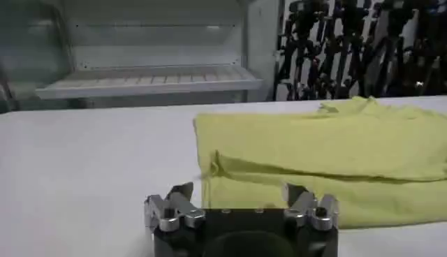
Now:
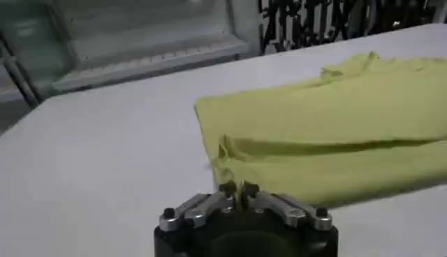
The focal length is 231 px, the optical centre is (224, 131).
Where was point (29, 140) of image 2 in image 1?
out of view
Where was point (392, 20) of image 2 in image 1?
[414, 80]
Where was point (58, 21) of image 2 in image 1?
[62, 26]
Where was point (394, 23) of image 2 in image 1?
[417, 83]
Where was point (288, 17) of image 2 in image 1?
[306, 59]
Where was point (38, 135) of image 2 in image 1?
out of view
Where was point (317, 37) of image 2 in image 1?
[333, 84]
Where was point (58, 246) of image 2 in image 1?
out of view
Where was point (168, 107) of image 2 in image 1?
[144, 157]
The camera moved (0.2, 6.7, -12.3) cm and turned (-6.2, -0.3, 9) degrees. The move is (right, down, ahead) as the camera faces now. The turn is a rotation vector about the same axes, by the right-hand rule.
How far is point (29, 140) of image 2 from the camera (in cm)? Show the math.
Same point in image 1: out of view, so can't triangulate
Estimated depth ≈ 42.3 cm
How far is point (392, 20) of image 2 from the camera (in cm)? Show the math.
Same point in image 1: (414, 80)
Lens distortion: small
Corrected for the turn = (414, 80) rotated by (6.2, 0.3, -9) degrees = (411, 22)
Disparity in x = 411 − 392 = 19 px
Pixels from centre = 411 − 224 = 187 px
Depth = (focal length × move right − pixels from centre × move ahead) ÷ disparity = (231 × 0.2 − 187 × (-12.3)) ÷ 19 = (46.2 − (-2300.1)) ÷ 19 = 2346.3 ÷ 19 = 123.5 cm
